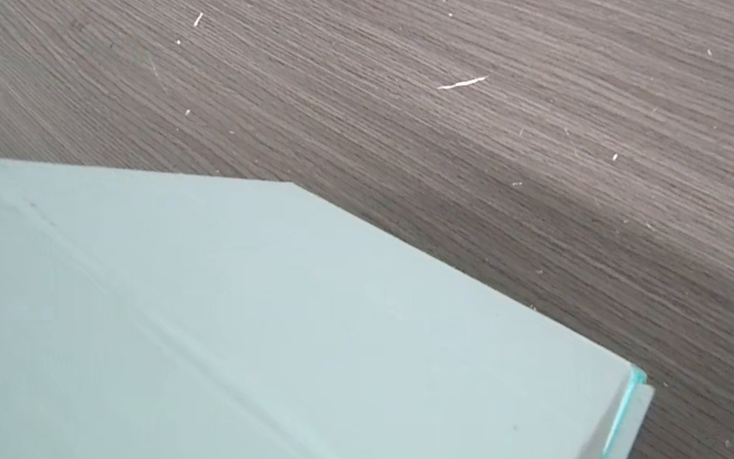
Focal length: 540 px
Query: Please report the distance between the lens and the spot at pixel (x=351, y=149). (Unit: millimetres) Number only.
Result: 269
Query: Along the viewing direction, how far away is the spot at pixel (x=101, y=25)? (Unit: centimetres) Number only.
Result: 39.7
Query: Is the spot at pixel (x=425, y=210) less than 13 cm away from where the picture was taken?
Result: no
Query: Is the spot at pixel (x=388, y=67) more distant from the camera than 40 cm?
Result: no
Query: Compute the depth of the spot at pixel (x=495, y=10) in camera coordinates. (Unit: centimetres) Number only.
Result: 26.6
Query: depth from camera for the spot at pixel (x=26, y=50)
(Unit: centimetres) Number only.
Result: 41.9
